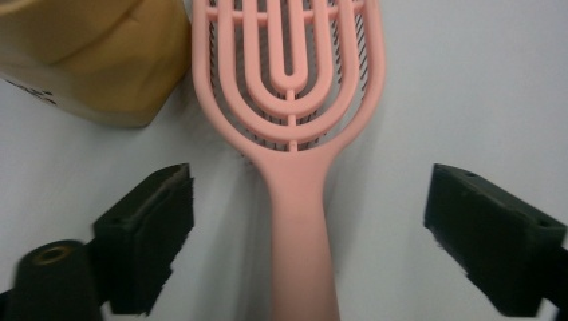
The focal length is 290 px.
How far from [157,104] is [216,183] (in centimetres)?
4.4

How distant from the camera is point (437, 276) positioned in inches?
5.30

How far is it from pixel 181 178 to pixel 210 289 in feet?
0.214

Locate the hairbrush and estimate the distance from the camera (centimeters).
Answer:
(302,221), 10.8 centimeters

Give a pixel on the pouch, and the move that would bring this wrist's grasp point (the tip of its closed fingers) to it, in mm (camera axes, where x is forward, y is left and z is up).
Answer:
[93, 60], offset (-28, 66, 37)

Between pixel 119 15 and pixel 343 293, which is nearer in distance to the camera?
pixel 119 15

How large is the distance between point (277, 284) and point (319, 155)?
1.95 inches

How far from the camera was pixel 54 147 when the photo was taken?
0.133 m

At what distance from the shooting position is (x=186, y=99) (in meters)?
0.142

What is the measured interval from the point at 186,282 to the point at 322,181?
74mm

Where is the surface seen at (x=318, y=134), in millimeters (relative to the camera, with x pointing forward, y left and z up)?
(115, -13, 10)

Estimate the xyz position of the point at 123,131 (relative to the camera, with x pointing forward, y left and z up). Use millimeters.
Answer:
(136, 75, 14)

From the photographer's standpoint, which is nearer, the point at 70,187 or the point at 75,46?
the point at 75,46

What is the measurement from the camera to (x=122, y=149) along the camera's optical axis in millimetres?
135

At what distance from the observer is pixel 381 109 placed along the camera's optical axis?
5.88 inches

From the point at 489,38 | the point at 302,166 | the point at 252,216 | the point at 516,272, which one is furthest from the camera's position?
the point at 489,38

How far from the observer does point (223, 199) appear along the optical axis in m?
0.134

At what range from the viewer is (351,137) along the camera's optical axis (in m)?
0.113

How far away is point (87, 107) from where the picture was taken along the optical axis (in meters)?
0.105
